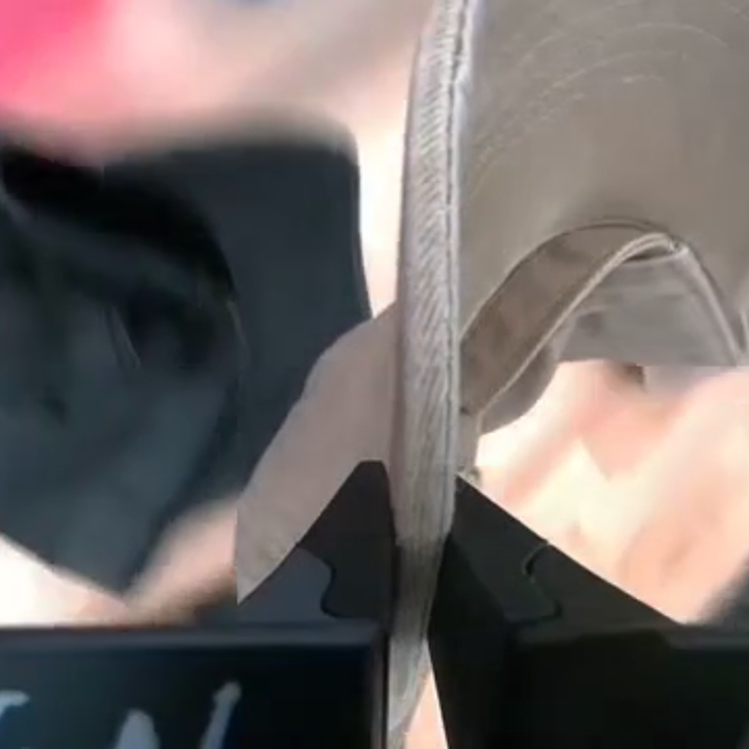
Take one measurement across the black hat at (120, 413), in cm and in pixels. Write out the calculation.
Real size ≈ 17.7 cm
Edge pixels: (116, 589), (126, 157)
Size in the image = √((126 − 116)² + (589 − 157)²) = 432 px
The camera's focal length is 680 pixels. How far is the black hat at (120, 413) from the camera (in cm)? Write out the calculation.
Depth = focal length × real size / size in the image = 680 × 17.7 / 432 = 27.9 cm
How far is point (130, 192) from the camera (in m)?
0.25
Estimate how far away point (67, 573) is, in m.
0.30
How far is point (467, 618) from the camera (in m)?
0.07
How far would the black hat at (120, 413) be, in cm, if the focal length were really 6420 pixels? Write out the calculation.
Depth = focal length × real size / size in the image = 6420 × 17.7 / 432 = 263.0 cm
